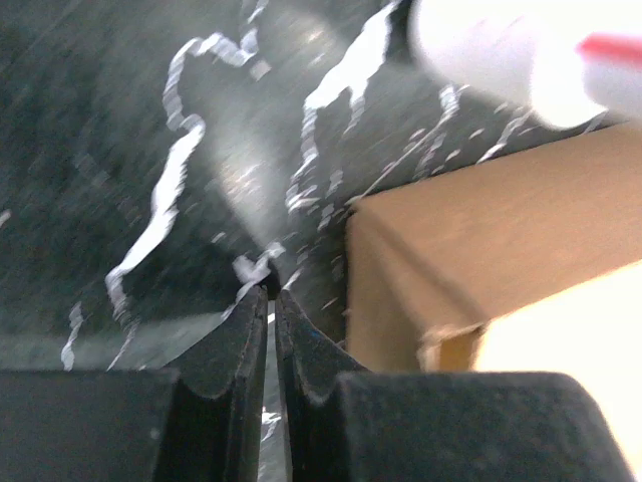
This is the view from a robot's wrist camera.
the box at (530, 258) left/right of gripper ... Right.
